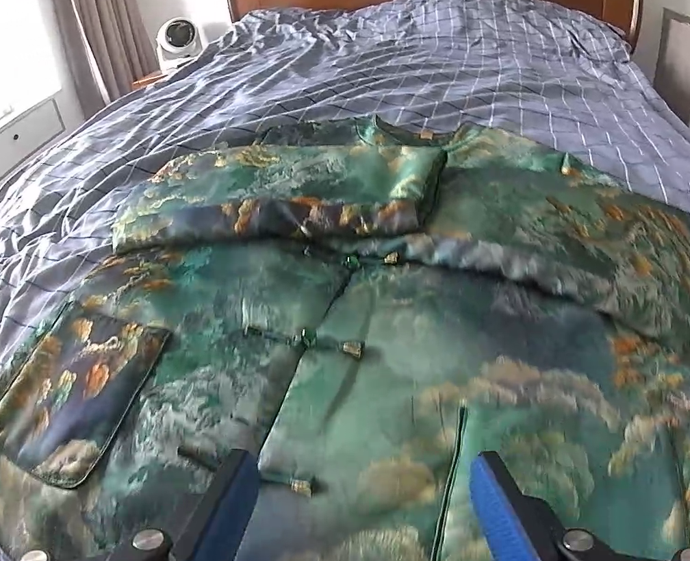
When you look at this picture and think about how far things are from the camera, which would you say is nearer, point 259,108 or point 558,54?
Point 259,108
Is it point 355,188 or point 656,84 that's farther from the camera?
Point 656,84
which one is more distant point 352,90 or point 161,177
Point 352,90
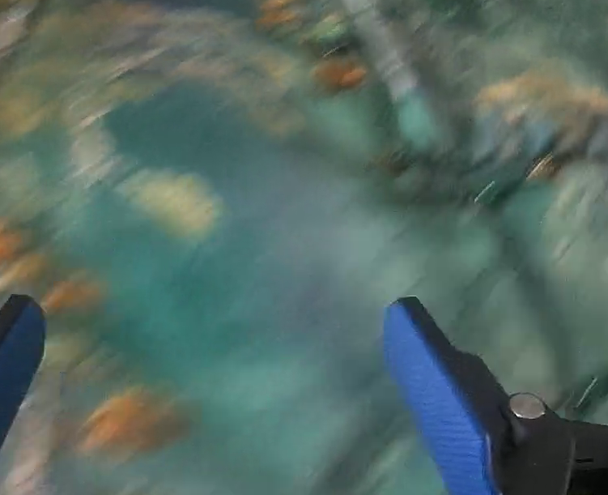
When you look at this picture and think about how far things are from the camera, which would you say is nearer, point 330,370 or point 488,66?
Point 330,370
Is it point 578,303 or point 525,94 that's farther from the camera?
Point 525,94
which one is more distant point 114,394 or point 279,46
Point 279,46
